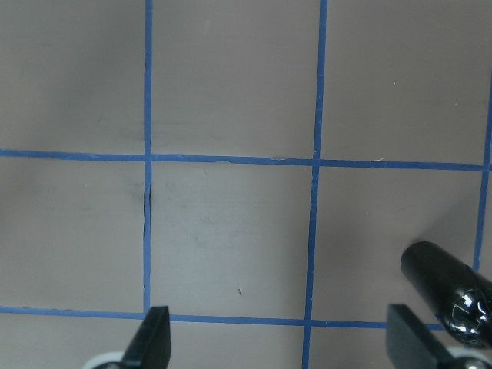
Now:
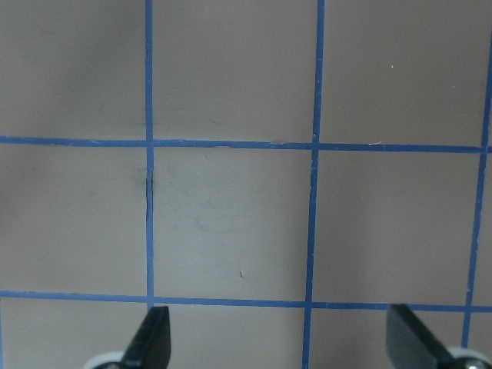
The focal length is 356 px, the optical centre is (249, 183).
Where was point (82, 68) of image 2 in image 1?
[80, 81]
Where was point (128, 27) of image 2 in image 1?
[128, 40]
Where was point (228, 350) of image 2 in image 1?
out of view
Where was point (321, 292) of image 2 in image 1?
[321, 310]
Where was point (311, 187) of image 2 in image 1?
[312, 204]
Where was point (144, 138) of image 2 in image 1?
[142, 153]
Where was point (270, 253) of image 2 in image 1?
[269, 270]
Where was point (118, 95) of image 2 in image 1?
[117, 109]
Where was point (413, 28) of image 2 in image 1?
[415, 45]
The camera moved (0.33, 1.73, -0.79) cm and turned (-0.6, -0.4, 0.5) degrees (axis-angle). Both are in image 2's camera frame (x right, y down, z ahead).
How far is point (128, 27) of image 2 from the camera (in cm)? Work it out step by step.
Match in image 1: (128, 40)
Lens distortion: small
Corrected for the turn = (128, 40) rotated by (0.6, 0.4, -0.5) degrees = (129, 37)
Disparity in y = 37 - 27 = 10 px
Pixels from centre = 37 - 183 = -146 px
Depth = (focal length · move down - pixels from centre · move ahead) / disparity = (356 · 1.73 - (-146) · (-0.79)) / 10 = (615.88 - 115.34) / 10 = 500.54 / 10 = 50.1 cm
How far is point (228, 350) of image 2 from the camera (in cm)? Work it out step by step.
Match in image 1: out of view, so can't triangulate
Depth ≈ 55.1 cm
